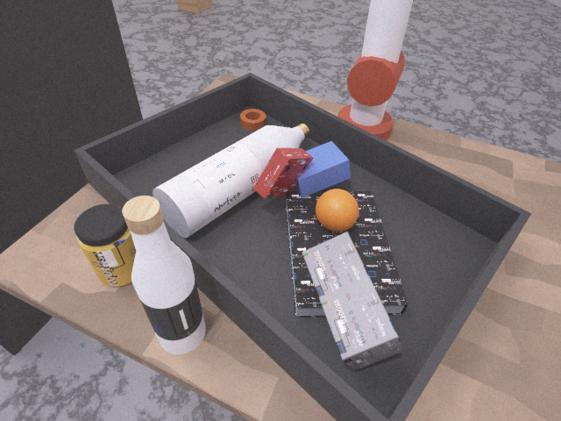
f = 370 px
Query: Distance of the jar at pixel (107, 243) from camera < 100 centimeters? Write 1 for yes and 0 for no.
Result: 1
Query: Distance of the surface at (443, 297) from camera < 40 centimeters? Write 1 for yes and 0 for no.
Result: 0
Query: Distance of the surface at (98, 100) from camera < 73 centimeters? Write 1 for yes and 0 for no.
Result: 0
Query: Distance of the block at pixel (323, 169) from camera < 30 centimeters? Write 1 for yes and 0 for no.
Result: 0
Query: Distance of the box at pixel (282, 172) from camera < 100 centimeters? Write 1 for yes and 0 for no.
Result: 1
Query: Distance of the surface at (205, 107) from camera < 200 centimeters? Write 1 for yes and 0 for no.
Result: 1
Query: Looking from the camera, how much further away is the surface at (3, 419) than the surface at (96, 229)?
Result: 50.8 centimeters
Query: Need depth of the surface at (389, 208) from the camera.
Result: 64.3 centimeters
